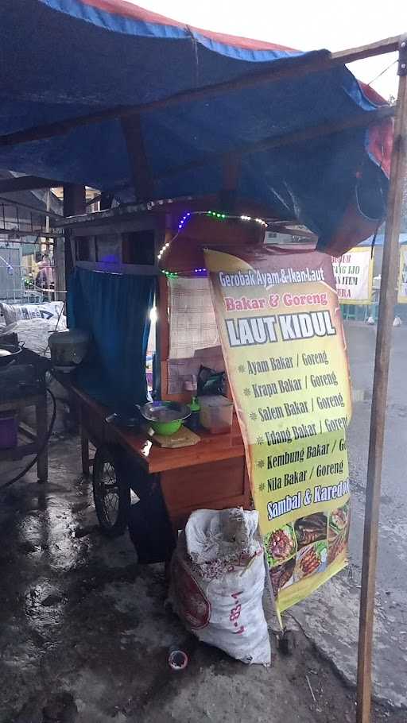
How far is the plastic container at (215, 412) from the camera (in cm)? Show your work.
Edge pixels: (215, 395), (215, 433)
Real size ~ 28.7 cm
Apparent size = 433 - 395 = 38 px
Focal length ~ 480 px
Depth = focal length * real size / apparent size = 480 * 28.7 / 38 = 362.5 cm
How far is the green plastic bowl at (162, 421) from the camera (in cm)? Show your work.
Edge pixels: (140, 412), (190, 412)
Real size ~ 37.4 cm
Apparent size = 190 - 140 = 50 px
Depth = focal length * real size / apparent size = 480 * 37.4 / 50 = 359.0 cm
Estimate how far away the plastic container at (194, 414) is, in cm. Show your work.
Edge pixels: (197, 397), (192, 430)
Real size ~ 26.1 cm
Apparent size = sqrt((197 - 192)**2 + (430 - 397)**2) = 33 px
Depth = focal length * real size / apparent size = 480 * 26.1 / 33 = 379.6 cm
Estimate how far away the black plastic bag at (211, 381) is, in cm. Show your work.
Edge pixels: (202, 366), (202, 396)
Real size ~ 24.0 cm
Apparent size = 396 - 366 = 30 px
Depth = focal length * real size / apparent size = 480 * 24.0 / 30 = 384.0 cm
